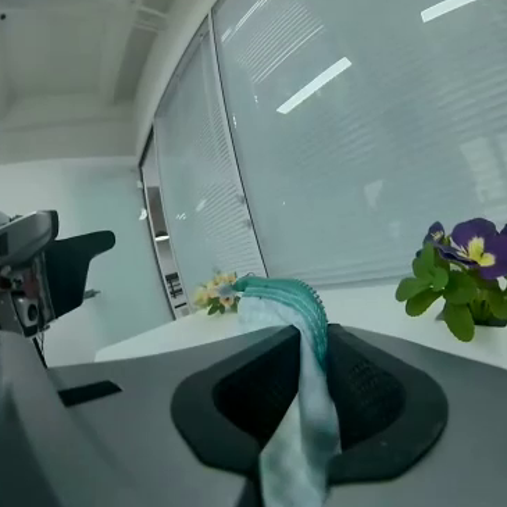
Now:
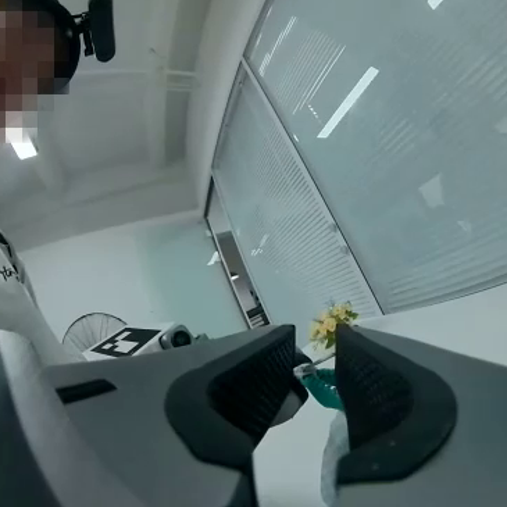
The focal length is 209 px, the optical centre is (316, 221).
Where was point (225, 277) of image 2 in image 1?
[149, 235]
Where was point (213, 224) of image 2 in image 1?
[145, 175]
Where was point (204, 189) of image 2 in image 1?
[144, 137]
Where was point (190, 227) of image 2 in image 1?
[122, 174]
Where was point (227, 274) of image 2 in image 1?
[151, 233]
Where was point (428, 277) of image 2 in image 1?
[313, 264]
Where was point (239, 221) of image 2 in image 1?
[167, 178]
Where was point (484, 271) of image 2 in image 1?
[362, 270]
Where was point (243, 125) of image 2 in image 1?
[191, 80]
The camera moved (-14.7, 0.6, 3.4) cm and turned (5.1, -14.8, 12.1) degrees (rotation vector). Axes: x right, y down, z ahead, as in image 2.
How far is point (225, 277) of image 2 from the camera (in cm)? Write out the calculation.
In image 1: (149, 235)
Lens distortion: too large to triangulate
Depth ≈ 227.6 cm
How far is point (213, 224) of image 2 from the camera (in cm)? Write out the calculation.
In image 1: (145, 175)
Lens distortion: too large to triangulate
Depth ≈ 241.9 cm
